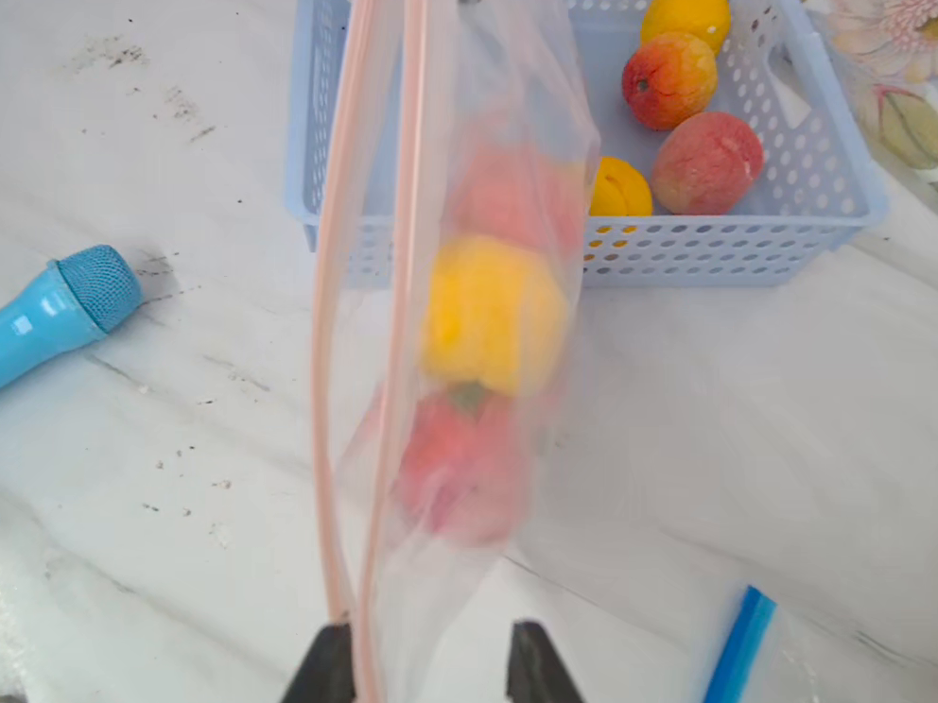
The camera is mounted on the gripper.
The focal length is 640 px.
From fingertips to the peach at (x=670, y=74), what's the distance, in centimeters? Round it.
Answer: 43
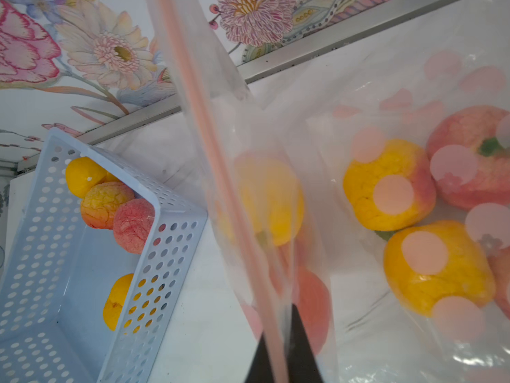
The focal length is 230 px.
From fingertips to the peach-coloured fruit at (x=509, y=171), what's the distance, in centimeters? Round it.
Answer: 15
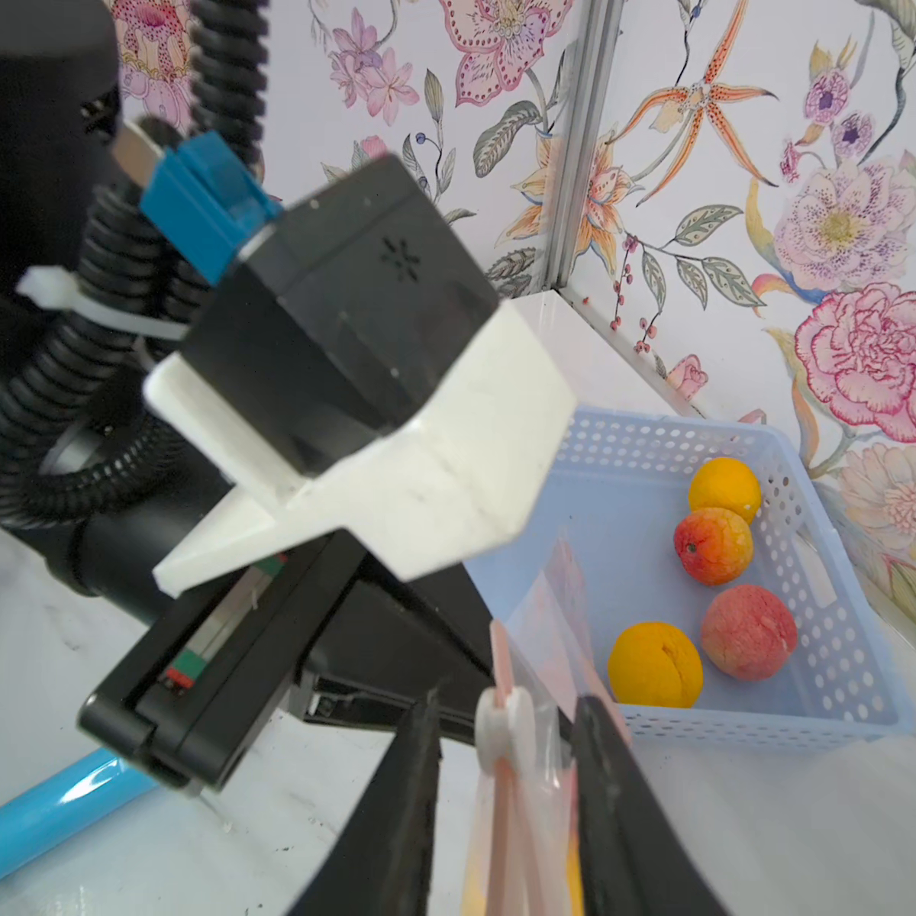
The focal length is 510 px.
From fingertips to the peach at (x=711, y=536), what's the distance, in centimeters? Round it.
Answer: 38
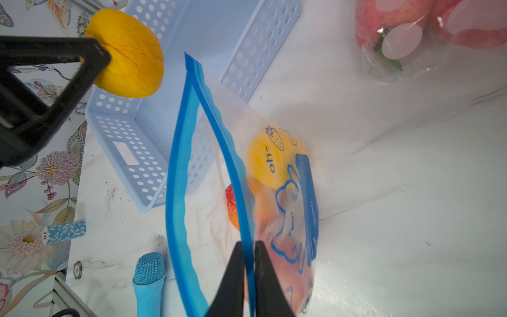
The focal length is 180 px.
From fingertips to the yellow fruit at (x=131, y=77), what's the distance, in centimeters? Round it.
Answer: 15
